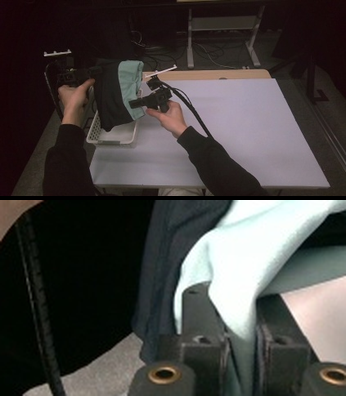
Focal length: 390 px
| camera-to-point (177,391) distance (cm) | 6.6 |
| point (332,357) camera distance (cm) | 30.1 |
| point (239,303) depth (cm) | 9.1 |
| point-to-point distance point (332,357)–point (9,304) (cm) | 95.1 |
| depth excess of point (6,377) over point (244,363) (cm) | 115.7 |
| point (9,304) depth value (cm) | 106.2 |
